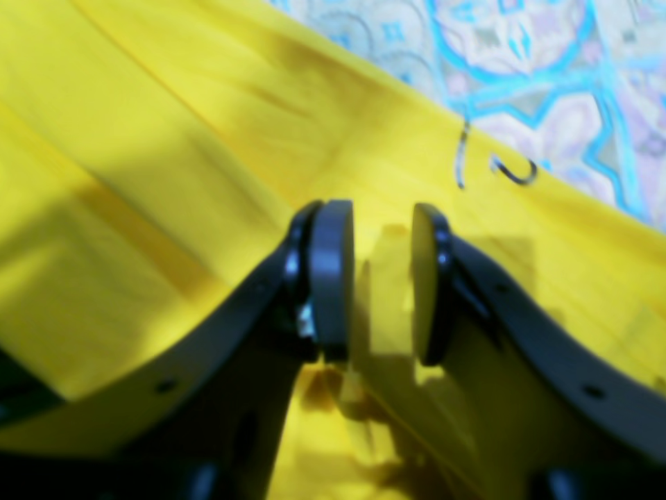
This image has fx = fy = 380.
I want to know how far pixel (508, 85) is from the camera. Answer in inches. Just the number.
7.1
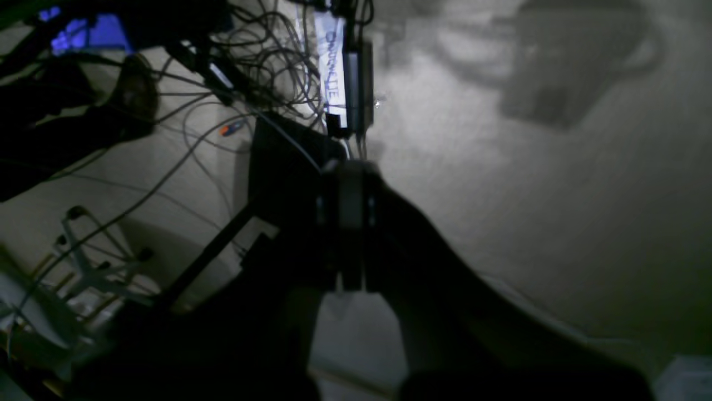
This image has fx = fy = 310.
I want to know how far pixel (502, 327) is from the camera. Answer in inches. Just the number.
2.1
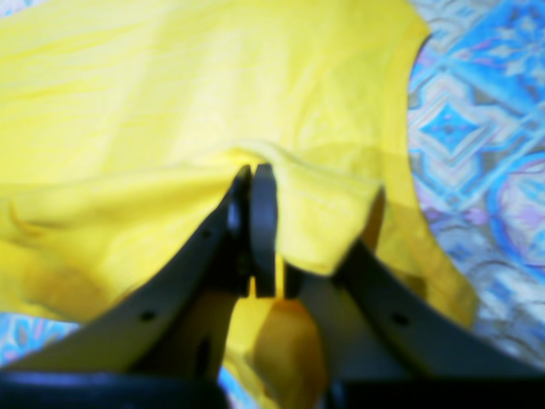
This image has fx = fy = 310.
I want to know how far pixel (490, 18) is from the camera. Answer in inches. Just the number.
9.8
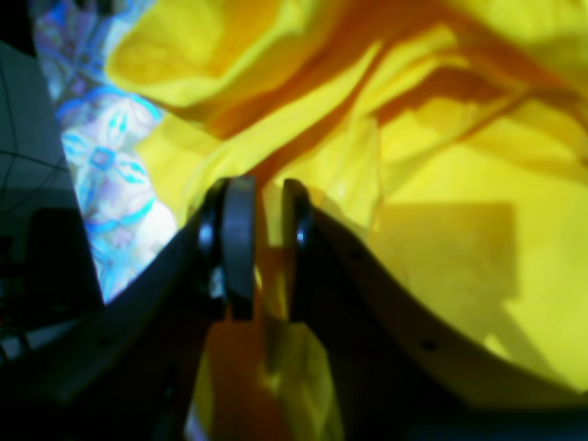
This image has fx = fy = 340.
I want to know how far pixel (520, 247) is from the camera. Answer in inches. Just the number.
5.8
